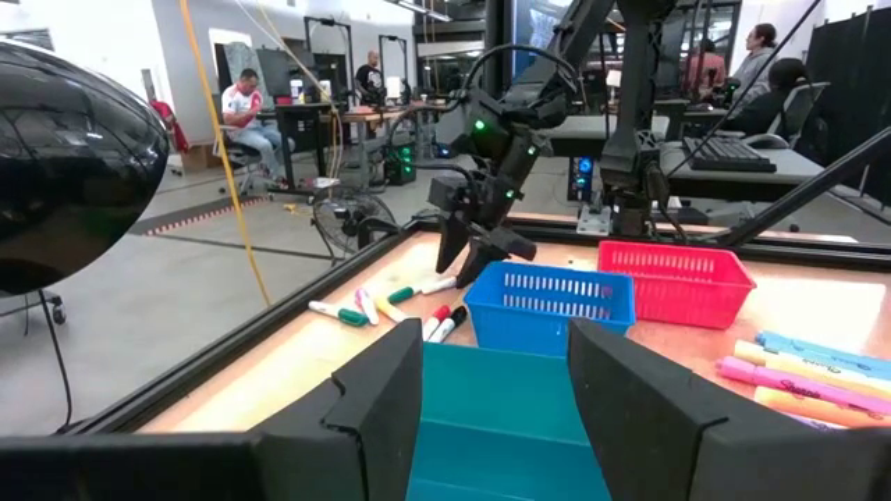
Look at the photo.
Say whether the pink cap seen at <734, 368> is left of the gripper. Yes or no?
No.

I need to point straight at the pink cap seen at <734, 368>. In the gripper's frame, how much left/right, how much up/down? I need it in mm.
Right: 238 millimeters, down: 170 millimeters.

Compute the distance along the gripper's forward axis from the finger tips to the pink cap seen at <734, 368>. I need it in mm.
About 237 millimeters.

